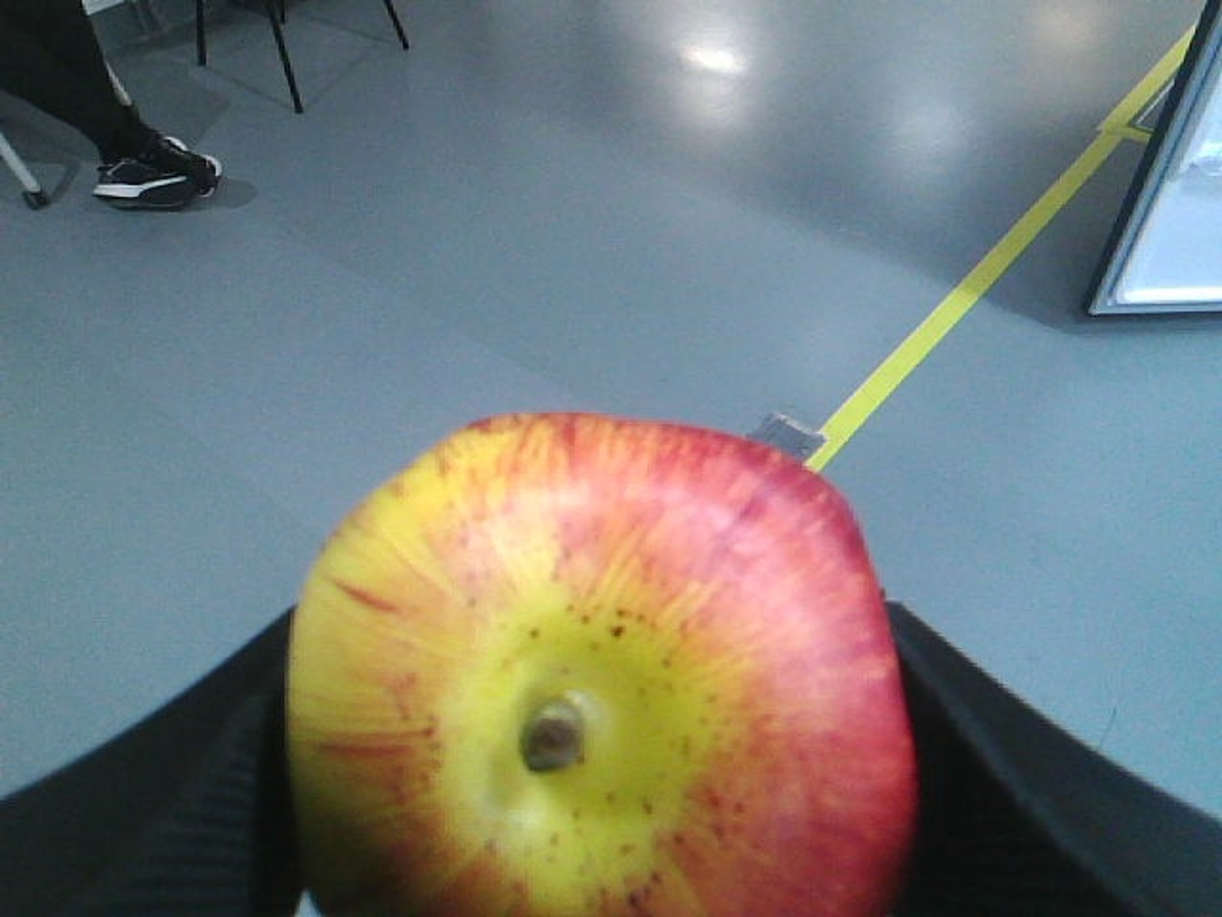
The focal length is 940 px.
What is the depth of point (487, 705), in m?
0.09
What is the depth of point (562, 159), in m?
2.44
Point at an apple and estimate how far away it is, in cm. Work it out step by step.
Pixel: (596, 669)
Edges: (289, 665), (896, 665)
Size in the image = 896 - 289 = 607 px
Physical size ~ 6.2 cm
Depth = focal length * physical size / size in the image = 940 * 6.2 / 607 = 9.6 cm
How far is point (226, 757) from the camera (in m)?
0.08
